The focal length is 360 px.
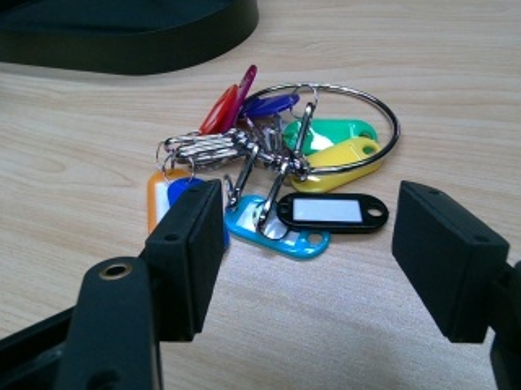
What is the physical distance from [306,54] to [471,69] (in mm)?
107

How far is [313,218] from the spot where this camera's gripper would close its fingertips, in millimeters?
35

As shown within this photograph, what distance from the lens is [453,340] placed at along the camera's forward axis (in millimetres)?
73

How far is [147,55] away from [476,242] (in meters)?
0.24

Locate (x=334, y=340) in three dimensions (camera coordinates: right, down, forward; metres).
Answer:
(0.026, 0.050, 0.120)

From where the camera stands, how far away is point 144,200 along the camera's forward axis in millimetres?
178

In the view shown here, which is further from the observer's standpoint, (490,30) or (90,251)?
(490,30)

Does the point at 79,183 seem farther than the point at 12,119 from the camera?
No

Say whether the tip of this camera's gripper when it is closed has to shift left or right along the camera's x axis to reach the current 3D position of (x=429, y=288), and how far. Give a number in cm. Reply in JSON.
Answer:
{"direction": "right", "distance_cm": 2.4}

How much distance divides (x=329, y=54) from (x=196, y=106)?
0.330ft

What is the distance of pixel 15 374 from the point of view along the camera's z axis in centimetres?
6.1

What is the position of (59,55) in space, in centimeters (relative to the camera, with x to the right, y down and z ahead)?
(-15.2, -10.6, 27.5)

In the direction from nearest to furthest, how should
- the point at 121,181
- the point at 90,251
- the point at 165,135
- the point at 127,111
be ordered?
1. the point at 90,251
2. the point at 121,181
3. the point at 165,135
4. the point at 127,111

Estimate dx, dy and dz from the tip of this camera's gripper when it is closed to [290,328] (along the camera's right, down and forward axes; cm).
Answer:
(-0.5, 4.1, 1.3)

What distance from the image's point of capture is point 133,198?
0.18 metres

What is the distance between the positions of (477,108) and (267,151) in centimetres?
12.2

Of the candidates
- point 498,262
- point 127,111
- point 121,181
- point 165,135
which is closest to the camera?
point 498,262

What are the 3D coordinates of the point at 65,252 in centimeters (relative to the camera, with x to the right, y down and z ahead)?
(-8.7, 2.6, 16.3)

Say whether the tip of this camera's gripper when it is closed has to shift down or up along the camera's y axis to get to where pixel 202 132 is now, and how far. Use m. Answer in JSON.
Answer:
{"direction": "up", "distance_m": 0.040}

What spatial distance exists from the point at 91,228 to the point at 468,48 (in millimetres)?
253

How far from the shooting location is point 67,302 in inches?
5.73

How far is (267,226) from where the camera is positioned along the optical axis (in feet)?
0.49

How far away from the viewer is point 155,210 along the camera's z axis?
16.4cm

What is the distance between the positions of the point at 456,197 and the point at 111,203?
0.16m

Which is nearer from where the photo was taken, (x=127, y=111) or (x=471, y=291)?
(x=471, y=291)

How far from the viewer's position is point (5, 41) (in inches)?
11.30

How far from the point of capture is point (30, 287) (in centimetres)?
15.4
